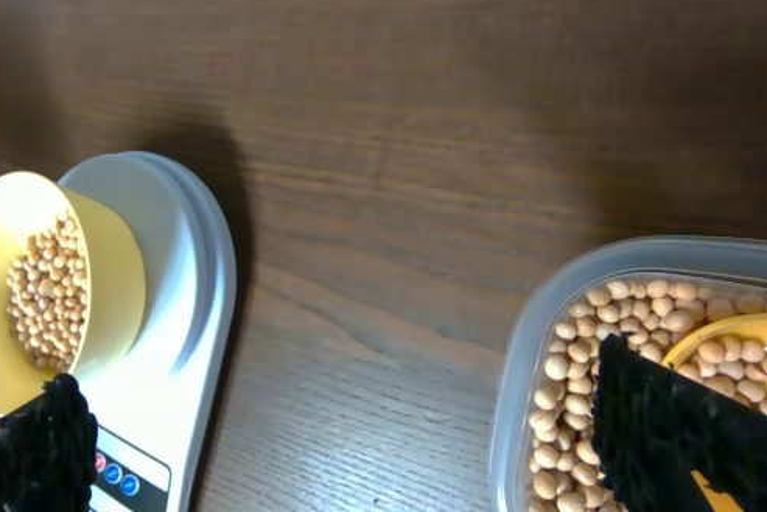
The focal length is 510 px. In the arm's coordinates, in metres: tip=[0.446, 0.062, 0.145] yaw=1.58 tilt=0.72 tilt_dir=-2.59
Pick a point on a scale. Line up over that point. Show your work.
Scale: at (151, 392)
Going straight down, the gripper lands at: (463, 356)
Error right in the picture ≈ -0.165 m
Error up in the picture ≈ -0.024 m
Picture right, in the arm's axes = (cos(yaw), sin(yaw)) = (cos(1.58), sin(1.58)) = (-0.009, 1.000)
Picture up, in the arm's axes = (-sin(yaw), cos(yaw)) = (-1.000, -0.009)
Move = error right · picture right + error up · picture up = -0.165 · (-0.009, 1.000) + (-0.024) · (-1.000, -0.009) = (0.025, -0.165) m
Goal = tip + move = (0.446, 0.062) + (0.025, -0.165) = (0.471, -0.103) m
Length of the move = √(0.025² + (-0.165)²) = 0.167 m
Lined up before moving (within 0.02 m)? 0.167 ≥ 0.02, so no
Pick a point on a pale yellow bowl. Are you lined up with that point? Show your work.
Pale yellow bowl: at (16, 206)
Going straight down, the gripper lands at: (463, 356)
Error right in the picture ≈ -0.219 m
Error up in the picture ≈ 0.075 m
Picture right, in the arm's axes = (cos(yaw), sin(yaw)) = (cos(1.58), sin(1.58)) = (-0.009, 1.000)
Picture up, in the arm's axes = (-sin(yaw), cos(yaw)) = (-1.000, -0.009)
Move = error right · picture right + error up · picture up = -0.219 · (-0.009, 1.000) + 0.075 · (-1.000, -0.009) = (-0.073, -0.220) m
Goal = tip + move = (0.446, 0.062) + (-0.073, -0.220) = (0.373, -0.158) m
Length of the move = √((-0.073)² + (-0.220)²) = 0.232 m
Lined up (within 0.02 m)? 0.232 ≥ 0.02, so no
